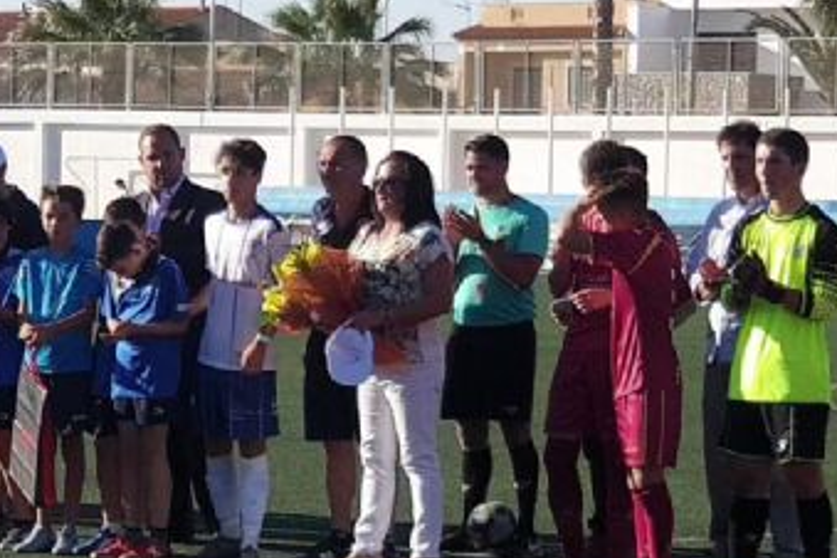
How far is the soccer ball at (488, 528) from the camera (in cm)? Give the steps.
Edge pixels: (465, 526), (517, 526)
Physical size ≈ 24.6 cm
Size in the image = 517 - 465 = 52 px
Focal length ≈ 2370 px
Depth = focal length · physical size / size in the image = 2370 · 24.6 / 52 = 1121.2 cm
